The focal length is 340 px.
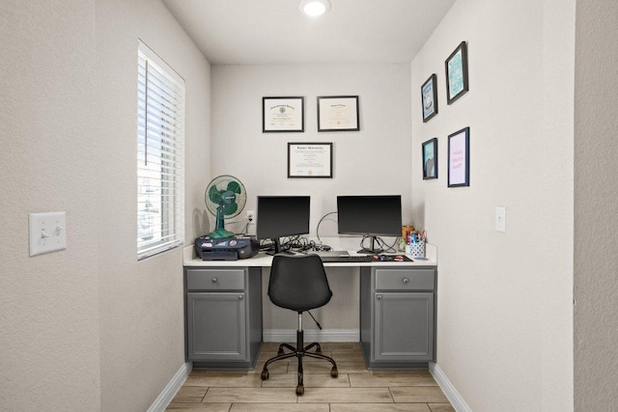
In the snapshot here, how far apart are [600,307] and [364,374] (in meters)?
1.86

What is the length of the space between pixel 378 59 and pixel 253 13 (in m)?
1.21

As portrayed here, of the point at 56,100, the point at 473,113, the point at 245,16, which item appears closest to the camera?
the point at 56,100

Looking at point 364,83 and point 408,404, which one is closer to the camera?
point 408,404

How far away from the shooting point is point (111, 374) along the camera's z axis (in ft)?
5.20

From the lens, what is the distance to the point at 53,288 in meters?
0.92

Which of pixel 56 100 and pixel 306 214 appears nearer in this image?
pixel 56 100

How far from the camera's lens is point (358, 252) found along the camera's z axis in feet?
9.58

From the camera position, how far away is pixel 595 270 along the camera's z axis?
988mm

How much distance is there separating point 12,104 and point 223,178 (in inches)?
76.0

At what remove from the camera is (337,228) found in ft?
10.2

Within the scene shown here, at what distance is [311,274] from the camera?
2.33m

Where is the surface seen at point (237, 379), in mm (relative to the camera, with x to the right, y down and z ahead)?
(-517, 1249, 2469)

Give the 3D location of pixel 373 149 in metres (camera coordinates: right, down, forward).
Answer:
(0.59, -0.52, 3.13)

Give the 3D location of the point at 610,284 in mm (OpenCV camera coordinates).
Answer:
(879, 228, 1001)

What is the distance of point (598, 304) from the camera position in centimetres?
99

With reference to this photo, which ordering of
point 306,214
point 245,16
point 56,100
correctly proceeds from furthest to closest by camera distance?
point 306,214 → point 245,16 → point 56,100

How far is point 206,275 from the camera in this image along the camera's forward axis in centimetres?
249

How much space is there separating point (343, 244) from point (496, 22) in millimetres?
2017

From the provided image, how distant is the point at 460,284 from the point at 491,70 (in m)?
1.21

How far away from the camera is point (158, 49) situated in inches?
82.3

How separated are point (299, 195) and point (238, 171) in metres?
0.61

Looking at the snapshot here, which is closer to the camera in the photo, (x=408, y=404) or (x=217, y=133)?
(x=408, y=404)
